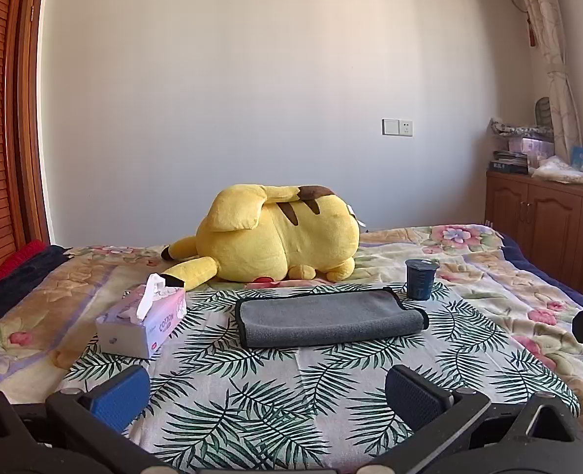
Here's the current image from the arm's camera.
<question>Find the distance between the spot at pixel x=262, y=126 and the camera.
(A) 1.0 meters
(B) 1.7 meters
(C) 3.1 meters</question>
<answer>(B)</answer>
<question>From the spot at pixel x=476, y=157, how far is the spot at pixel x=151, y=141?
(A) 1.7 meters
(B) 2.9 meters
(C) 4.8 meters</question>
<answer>(A)</answer>
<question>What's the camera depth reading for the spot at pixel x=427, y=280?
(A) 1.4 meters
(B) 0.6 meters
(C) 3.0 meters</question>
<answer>(B)</answer>
